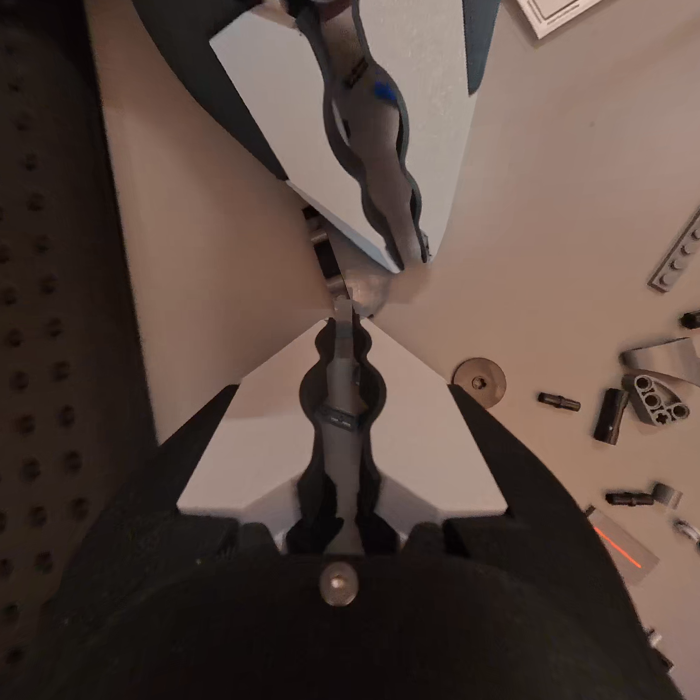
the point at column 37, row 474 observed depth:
15.6 centimeters.
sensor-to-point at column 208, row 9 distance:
8.5 centimeters.
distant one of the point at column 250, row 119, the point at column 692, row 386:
The point at column 692, row 386.
